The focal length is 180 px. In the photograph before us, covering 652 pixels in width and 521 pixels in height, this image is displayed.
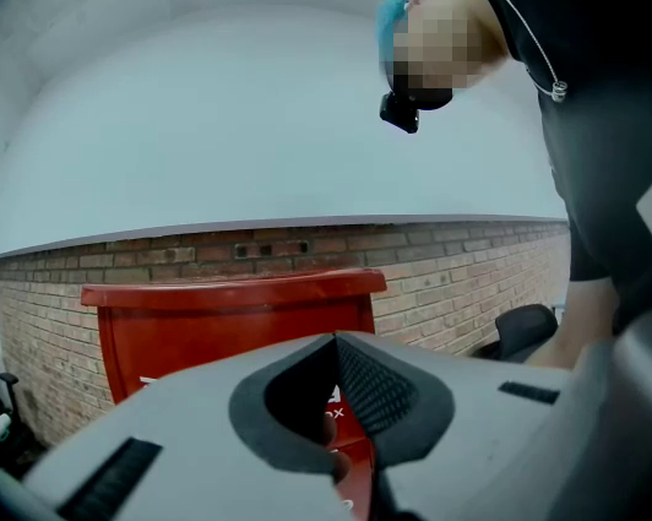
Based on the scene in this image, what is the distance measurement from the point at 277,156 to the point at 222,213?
0.213 metres

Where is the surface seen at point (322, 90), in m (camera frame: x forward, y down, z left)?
(0.495, -0.595, 0.017)

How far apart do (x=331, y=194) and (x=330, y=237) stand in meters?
0.166

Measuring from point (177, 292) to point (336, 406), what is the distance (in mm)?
205

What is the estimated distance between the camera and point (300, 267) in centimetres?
57.9

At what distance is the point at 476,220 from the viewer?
1.995 feet

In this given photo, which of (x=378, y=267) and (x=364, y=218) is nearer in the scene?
(x=364, y=218)

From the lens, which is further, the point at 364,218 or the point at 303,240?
the point at 303,240

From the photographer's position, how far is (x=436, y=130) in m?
0.576

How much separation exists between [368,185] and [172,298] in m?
0.502

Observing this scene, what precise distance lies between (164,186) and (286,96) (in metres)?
0.469

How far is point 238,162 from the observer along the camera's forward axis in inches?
16.94

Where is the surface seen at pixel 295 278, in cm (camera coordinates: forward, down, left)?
(16.8, 1.7, 2.7)

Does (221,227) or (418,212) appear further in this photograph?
(418,212)

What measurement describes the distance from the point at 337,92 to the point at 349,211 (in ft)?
1.529

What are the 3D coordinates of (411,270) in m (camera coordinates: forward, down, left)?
(0.638, 0.040, -0.309)

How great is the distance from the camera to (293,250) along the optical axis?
1.903 ft

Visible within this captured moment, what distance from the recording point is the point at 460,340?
0.647 m

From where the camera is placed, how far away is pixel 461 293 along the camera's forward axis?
67.0cm

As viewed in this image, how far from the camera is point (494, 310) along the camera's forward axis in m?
0.702

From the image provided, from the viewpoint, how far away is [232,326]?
0.529ft
